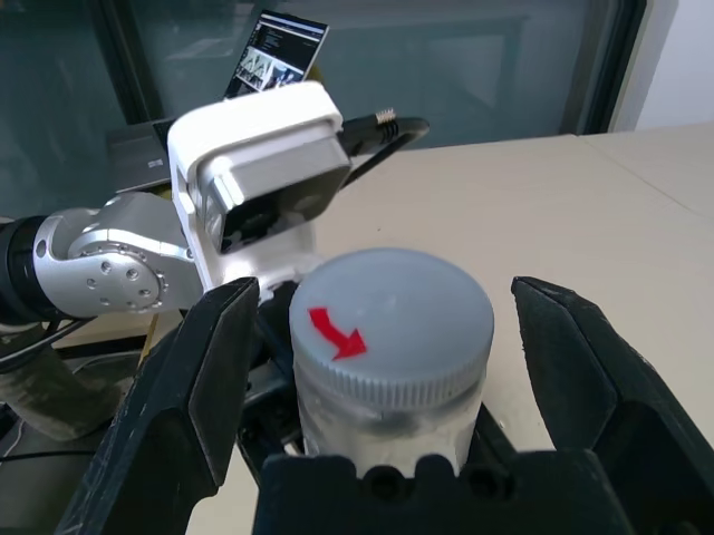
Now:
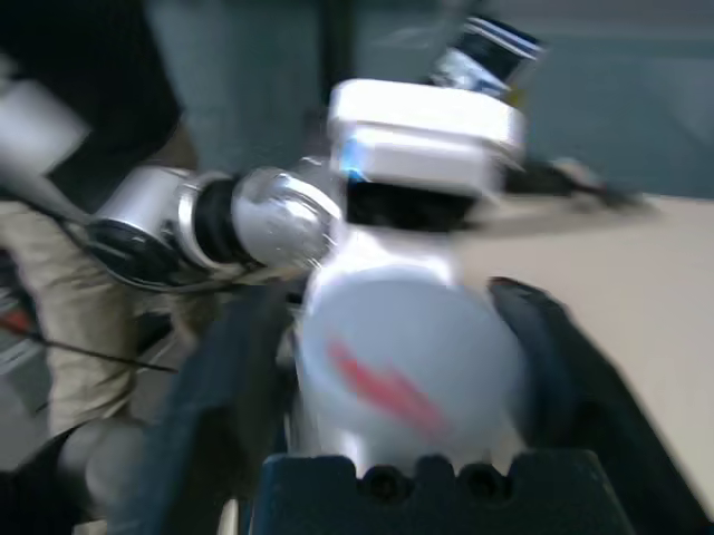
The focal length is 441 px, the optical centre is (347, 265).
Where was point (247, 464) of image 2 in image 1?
on the gripper
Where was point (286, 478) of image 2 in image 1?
on the gripper
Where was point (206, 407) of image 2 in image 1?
on the gripper
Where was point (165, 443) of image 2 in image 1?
on the gripper
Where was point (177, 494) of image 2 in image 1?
on the gripper
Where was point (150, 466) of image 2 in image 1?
on the gripper
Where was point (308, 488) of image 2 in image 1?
on the gripper
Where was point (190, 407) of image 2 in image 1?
on the gripper
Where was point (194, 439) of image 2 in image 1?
on the gripper
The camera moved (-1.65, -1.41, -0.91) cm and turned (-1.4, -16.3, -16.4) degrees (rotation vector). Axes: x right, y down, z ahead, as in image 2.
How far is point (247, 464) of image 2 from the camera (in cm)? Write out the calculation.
Same point in image 1: it moves with the camera, so can't triangulate
Estimated depth ≈ 8.1 cm
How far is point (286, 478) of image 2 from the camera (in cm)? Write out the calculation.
Same point in image 1: it moves with the camera, so can't triangulate
Estimated depth ≈ 6.1 cm
